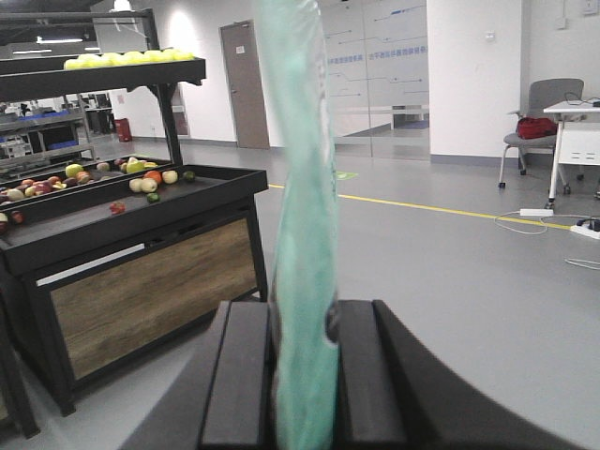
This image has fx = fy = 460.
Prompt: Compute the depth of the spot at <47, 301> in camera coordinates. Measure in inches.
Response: 67.3 inches

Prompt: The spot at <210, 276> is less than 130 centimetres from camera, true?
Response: no

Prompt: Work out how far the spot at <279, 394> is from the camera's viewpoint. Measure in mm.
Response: 80 millimetres

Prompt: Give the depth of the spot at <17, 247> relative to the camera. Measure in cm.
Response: 158.7 centimetres

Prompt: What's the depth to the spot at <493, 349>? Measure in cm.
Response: 187.0 centimetres

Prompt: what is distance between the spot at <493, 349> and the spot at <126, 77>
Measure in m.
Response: 1.919 metres

